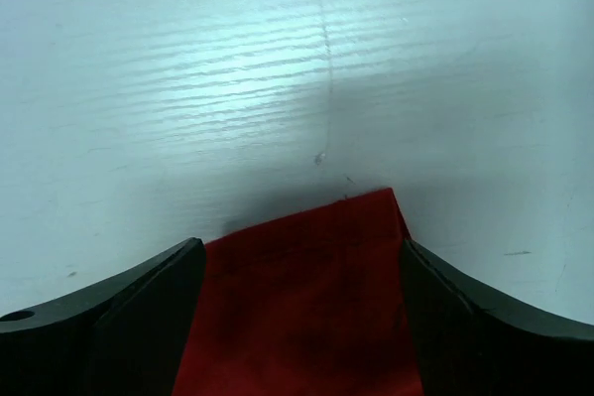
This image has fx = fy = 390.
Estimate the straight-line distance from the gripper tips to the red cloth located at [300, 353]. (in inches) Answer in JSON.
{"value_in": 2.4}
